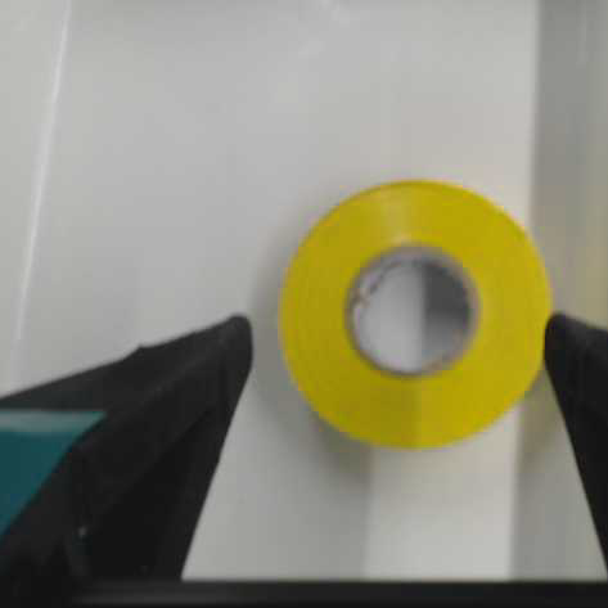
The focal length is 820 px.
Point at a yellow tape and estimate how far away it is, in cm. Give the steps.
Location: (413, 314)
Endpoints: (415, 181), (415, 446)
Span in pixels = 446 - 181 = 265 px
Actual span: about 7.1 cm
Distance from the camera = focal length * actual span / span in pixels = 820 * 7.1 / 265 = 22.0 cm
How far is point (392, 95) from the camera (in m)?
0.255
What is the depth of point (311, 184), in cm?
25.4
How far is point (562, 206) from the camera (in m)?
0.238
